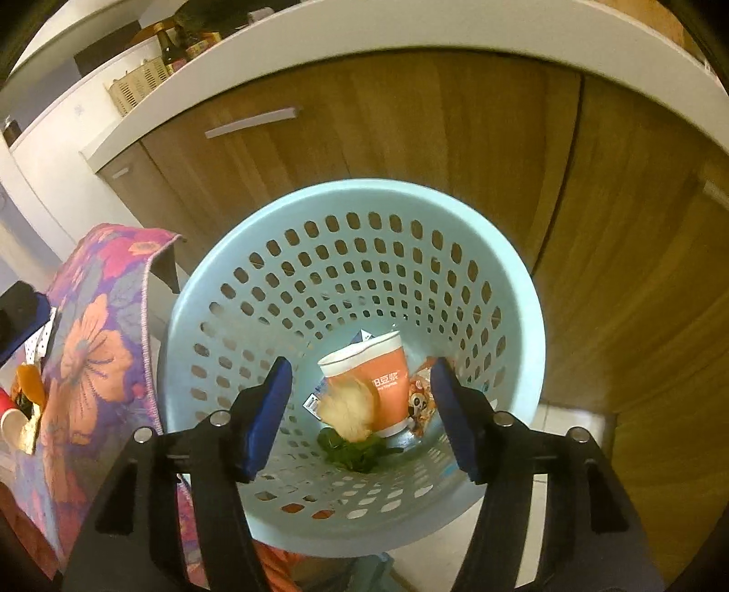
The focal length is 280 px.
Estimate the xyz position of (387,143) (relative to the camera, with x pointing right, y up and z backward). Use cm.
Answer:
(2.0, 13.3, -21.9)

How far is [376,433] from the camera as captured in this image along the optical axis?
288 millimetres

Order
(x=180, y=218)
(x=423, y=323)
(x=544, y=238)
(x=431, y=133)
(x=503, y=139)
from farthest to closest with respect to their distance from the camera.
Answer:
(x=180, y=218)
(x=423, y=323)
(x=544, y=238)
(x=431, y=133)
(x=503, y=139)

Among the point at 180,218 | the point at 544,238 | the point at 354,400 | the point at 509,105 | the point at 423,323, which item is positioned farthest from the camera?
the point at 180,218

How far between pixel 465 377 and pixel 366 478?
14.3 cm

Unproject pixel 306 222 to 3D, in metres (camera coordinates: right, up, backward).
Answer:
(-0.054, 0.069, -0.258)

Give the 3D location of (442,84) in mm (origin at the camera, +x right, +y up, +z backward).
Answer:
(56, 151, -153)

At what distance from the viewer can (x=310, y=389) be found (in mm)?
354

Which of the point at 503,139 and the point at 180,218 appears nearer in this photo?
the point at 503,139

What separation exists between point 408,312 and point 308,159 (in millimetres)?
213

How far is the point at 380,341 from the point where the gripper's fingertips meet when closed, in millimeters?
195

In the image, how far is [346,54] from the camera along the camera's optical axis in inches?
5.94

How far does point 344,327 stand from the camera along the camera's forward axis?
378mm

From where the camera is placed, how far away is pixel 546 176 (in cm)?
17.7

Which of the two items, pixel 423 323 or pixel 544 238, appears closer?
pixel 544 238

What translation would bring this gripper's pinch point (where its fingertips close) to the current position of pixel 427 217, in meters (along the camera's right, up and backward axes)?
(0.048, 0.098, -0.081)

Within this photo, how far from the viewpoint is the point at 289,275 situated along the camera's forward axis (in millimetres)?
290

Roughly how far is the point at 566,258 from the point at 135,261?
1.332ft

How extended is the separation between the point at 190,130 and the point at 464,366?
0.437 metres

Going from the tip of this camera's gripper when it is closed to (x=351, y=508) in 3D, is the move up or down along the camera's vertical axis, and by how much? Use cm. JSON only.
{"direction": "down", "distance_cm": 9.8}

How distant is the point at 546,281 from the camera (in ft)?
0.888

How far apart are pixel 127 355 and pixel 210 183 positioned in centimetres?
32.5

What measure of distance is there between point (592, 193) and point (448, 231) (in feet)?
0.449

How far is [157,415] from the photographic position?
0.448 ft

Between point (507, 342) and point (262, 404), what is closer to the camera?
point (262, 404)

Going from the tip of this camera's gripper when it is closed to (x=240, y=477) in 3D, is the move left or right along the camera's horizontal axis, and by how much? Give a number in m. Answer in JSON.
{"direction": "left", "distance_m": 0.036}

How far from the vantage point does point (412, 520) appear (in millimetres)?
94
